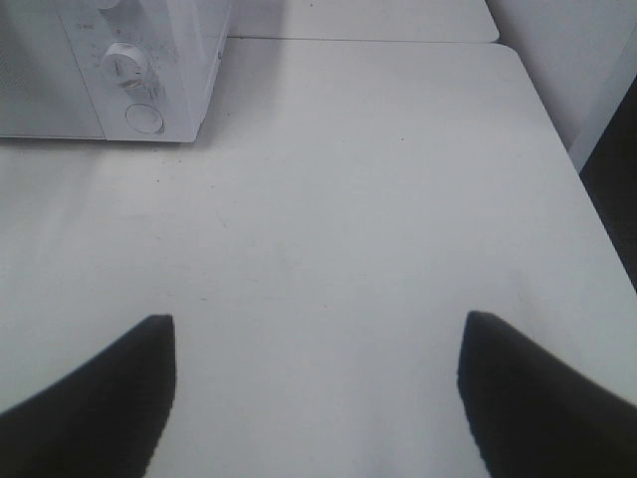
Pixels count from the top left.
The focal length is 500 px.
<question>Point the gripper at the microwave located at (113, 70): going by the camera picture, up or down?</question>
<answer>Up</answer>
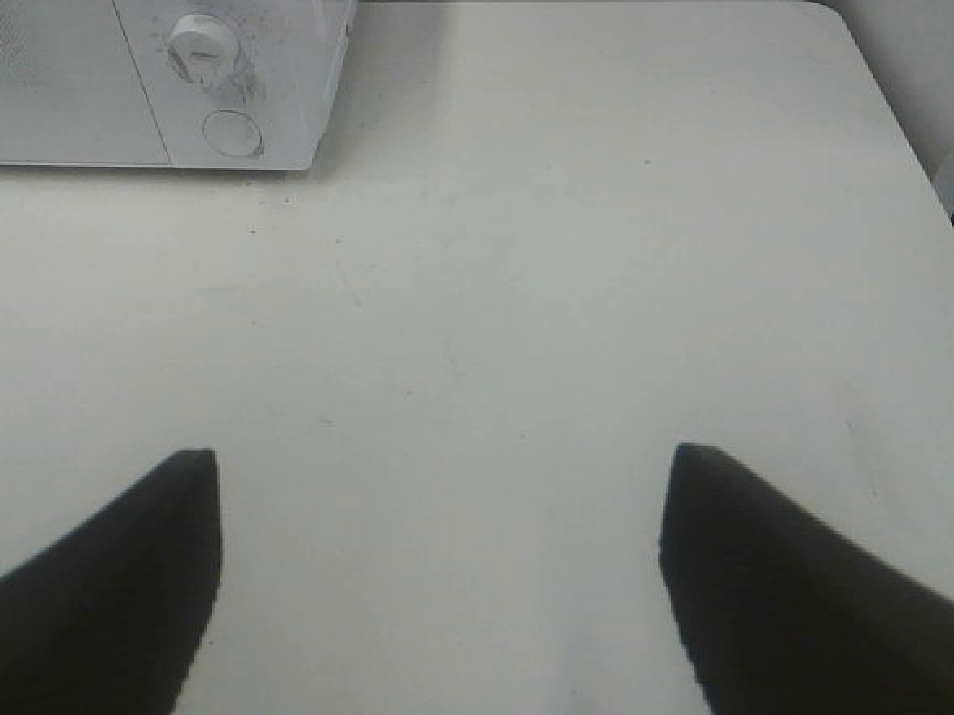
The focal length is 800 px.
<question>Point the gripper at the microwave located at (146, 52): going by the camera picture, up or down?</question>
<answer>Up</answer>
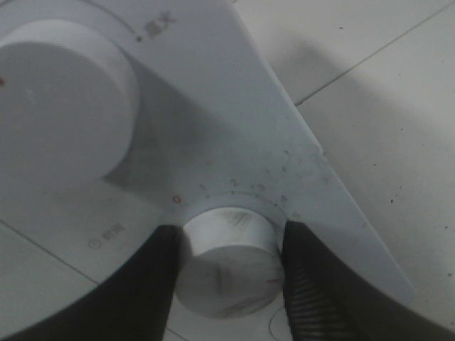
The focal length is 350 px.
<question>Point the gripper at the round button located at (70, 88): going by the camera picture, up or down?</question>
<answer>Up</answer>
